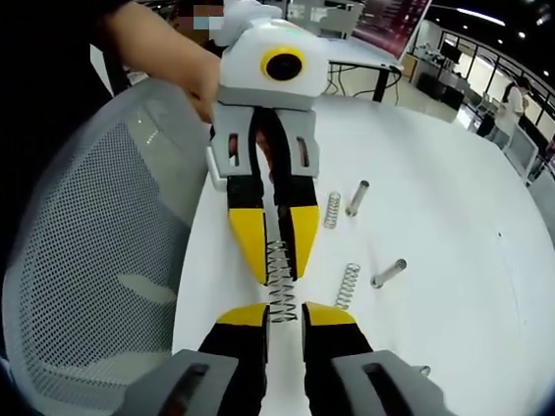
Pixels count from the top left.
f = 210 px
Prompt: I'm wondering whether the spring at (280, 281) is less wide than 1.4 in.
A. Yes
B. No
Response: A

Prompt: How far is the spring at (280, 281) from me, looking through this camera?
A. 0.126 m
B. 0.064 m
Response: A

